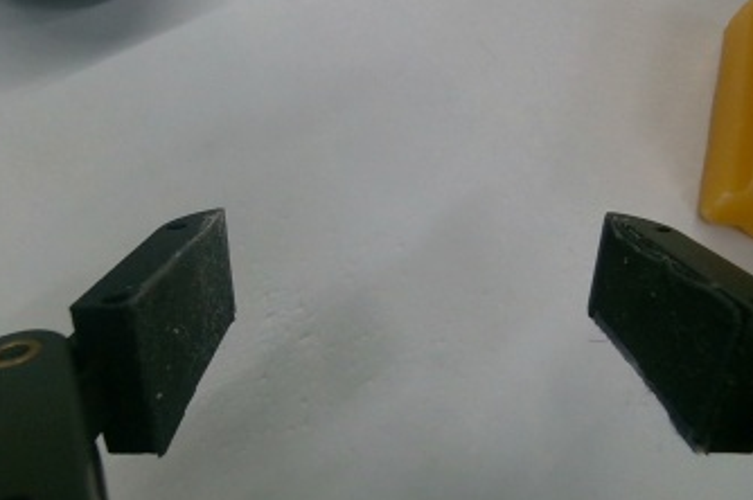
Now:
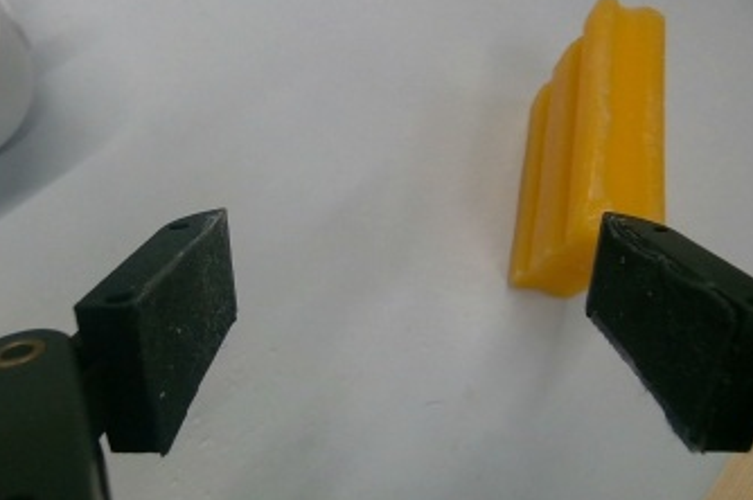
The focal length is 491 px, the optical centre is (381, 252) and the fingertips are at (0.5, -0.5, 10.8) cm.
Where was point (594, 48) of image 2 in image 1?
out of view
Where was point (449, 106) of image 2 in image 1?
[625, 18]
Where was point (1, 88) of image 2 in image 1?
out of view
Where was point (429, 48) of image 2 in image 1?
out of view
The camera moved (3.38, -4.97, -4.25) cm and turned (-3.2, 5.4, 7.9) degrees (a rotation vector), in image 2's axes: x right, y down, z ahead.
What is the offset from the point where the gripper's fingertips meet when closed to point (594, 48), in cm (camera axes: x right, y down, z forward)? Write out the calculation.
Match in image 1: out of view, so can't triangulate
Estimated depth ~ 18.8 cm
Right of the camera = (x - centre x) * depth / focal length = (594 - 381) * 18.8 / 491 = 8.2 cm
Down from the camera = (y - centre y) * depth / focal length = (48 - 252) * 18.8 / 491 = -7.8 cm
Offset = (right, down, depth) - fingertips = (8.2, -7.8, 18.8) - (0.5, -0.5, 10.8) = (7.7, -7.3, 8.0) cm
Between the fingers? no
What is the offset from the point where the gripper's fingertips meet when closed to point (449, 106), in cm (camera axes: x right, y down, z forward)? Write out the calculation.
Match in image 1: (625, 18)
Lens distortion: small
With the camera's turn undone = (625, 18) rotated by (3.2, -5.4, -7.9) degrees = (541, -35)
Parallax in y = -35 - 106 = -141 px
Pixels from centre = -35 - 252 = -287 px
Depth = (focal length * move down - pixels from centre * move ahead) / parallax = (491 * (-4.97) - (-287) * (-4.25)) / (-141) = (-2440.27 - 1219.75) / (-141) = -3660.02 / (-141) = 26.0 cm
Right of the camera = (x - centre x) * depth / focal length = (449 - 381) * 26.0 / 491 = 3.6 cm
Down from the camera = (y - centre y) * depth / focal length = (106 - 252) * 26.0 / 491 = -7.7 cm
Offset = (right, down, depth) - fingertips = (3.6, -7.7, 26.0) - (0.5, -0.5, 10.8) = (3.1, -7.2, 15.2) cm
Between the fingers? no
